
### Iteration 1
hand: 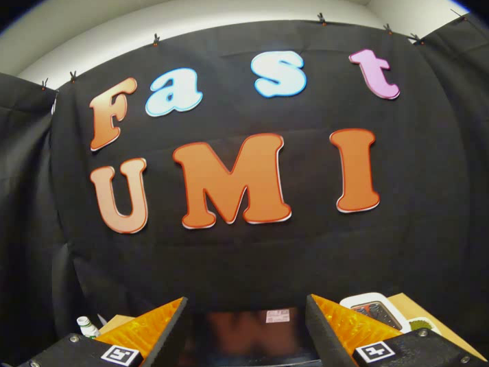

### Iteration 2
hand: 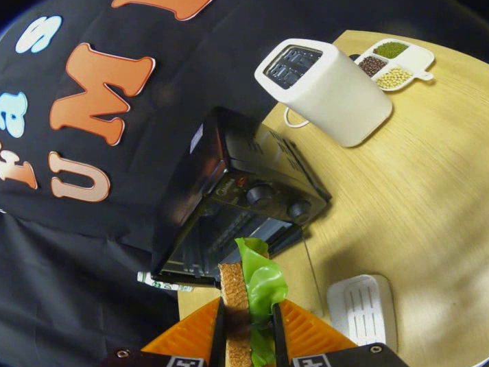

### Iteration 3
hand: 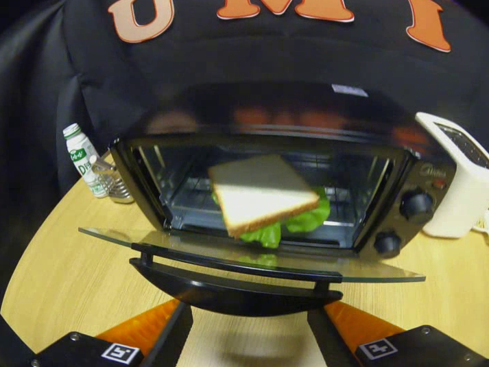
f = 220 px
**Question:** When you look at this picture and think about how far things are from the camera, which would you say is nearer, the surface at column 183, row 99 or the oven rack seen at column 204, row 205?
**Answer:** It's the surface at column 183, row 99.

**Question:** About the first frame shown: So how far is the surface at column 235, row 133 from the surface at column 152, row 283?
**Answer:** ~64.9 cm

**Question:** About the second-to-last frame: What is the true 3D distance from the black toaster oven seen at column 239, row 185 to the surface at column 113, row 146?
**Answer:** Roughly 61.0 cm.

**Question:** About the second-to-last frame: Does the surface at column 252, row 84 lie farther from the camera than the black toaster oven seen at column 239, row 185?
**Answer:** yes

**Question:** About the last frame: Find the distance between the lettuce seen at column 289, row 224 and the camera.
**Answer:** 21.3 cm.

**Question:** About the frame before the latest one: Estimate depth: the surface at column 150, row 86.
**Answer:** Its depth is about 53.8 cm.

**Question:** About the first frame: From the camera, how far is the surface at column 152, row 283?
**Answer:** 67.8 cm or so.

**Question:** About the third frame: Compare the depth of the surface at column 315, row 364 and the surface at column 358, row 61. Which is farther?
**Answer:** The surface at column 358, row 61 is deeper.

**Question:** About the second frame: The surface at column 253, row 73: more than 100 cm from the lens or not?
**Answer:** no

